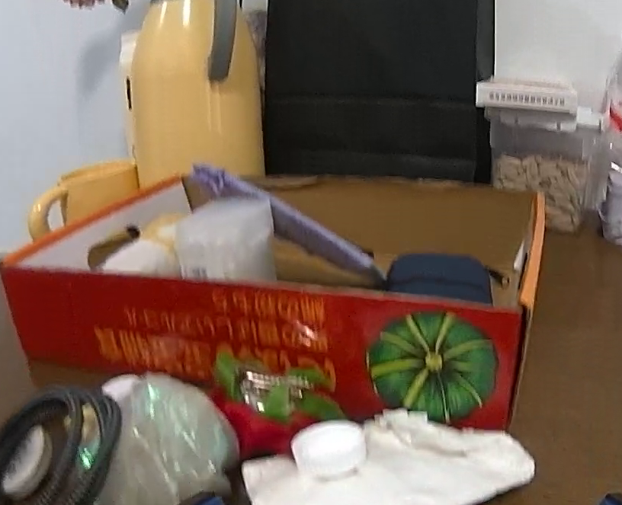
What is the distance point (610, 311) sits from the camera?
0.374 meters

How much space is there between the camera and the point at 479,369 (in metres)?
0.236

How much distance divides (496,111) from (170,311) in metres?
0.387

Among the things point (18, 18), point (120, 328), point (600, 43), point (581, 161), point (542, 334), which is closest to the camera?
point (120, 328)

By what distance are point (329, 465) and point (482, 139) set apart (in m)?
0.459

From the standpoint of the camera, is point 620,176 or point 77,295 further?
point 620,176

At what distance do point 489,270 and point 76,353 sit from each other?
0.306 m

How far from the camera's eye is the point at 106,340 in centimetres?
32.3

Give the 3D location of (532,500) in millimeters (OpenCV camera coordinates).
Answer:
(92, 103, 209)

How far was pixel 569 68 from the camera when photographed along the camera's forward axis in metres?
0.613

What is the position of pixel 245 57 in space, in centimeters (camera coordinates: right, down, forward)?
(-7.3, -20.5, 56.8)

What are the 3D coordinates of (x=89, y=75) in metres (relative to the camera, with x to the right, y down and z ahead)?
(-0.402, -0.329, 0.933)

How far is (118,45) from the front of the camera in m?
0.888

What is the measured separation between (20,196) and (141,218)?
0.808 metres

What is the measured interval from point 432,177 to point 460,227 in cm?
17.0

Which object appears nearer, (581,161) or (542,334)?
(542,334)

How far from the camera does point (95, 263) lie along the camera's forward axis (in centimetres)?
42.9

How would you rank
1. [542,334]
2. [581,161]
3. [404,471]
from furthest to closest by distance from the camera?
[581,161] > [542,334] > [404,471]

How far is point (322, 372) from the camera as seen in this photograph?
0.269 metres

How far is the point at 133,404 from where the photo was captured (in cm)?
20.7

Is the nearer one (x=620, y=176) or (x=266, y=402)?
(x=266, y=402)

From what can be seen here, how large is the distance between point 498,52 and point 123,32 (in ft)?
1.967

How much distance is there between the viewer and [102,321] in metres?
0.317
